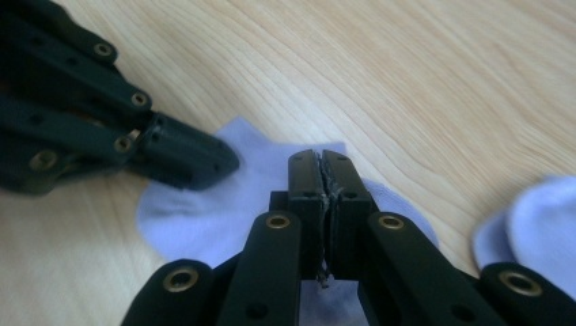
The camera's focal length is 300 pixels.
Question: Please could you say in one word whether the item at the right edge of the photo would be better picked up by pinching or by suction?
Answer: Pinching

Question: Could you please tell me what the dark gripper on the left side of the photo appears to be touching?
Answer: It appears to be touching a piece of soft cloth with a pale purple-blue colour.

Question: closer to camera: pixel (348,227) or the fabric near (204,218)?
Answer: Pixel (348,227).

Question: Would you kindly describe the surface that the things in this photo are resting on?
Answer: They are resting on a light-coloured surface with a wood-grain pattern.

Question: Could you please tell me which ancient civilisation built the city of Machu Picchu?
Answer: Machu Picchu was built by the Inca civilisation.

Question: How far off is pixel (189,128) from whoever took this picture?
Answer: 4.8 in.

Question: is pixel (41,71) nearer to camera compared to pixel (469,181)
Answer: Yep.

